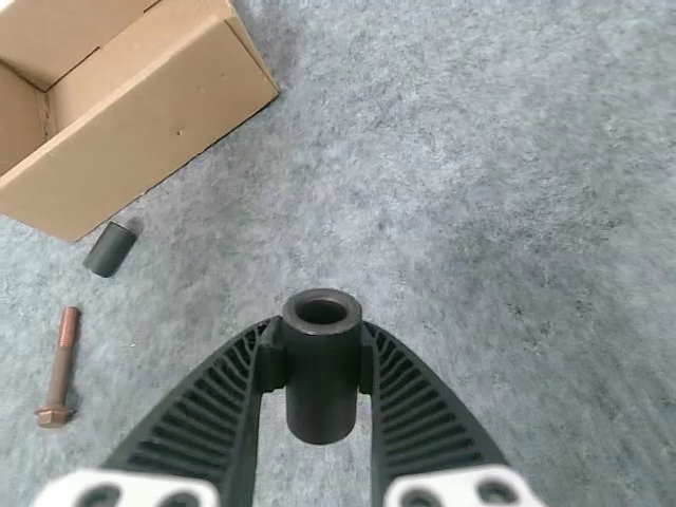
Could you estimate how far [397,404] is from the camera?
9.7cm

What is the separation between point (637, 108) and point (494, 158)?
69 mm

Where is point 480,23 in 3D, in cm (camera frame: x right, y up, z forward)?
(7.8, 13.6, 28.3)

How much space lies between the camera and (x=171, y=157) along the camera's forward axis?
1.047 ft

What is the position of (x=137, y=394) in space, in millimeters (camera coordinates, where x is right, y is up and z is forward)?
(-121, -81, 275)

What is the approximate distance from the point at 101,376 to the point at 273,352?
0.22 meters

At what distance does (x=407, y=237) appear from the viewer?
250mm

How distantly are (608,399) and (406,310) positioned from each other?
93 mm

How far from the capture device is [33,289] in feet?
1.12

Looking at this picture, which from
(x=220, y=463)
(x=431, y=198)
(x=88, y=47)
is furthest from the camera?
(x=88, y=47)

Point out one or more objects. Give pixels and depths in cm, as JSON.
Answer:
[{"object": "black sleeve", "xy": [321, 364], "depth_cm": 11.4}, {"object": "cardboard box", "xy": [137, 111], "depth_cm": 28.1}]

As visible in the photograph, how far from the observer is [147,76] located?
266mm

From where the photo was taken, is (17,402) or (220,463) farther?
(17,402)

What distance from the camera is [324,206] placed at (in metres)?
0.28

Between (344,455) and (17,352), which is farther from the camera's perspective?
(17,352)

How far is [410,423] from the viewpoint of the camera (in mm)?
92

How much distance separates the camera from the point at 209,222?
303 mm

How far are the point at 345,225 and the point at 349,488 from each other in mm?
132
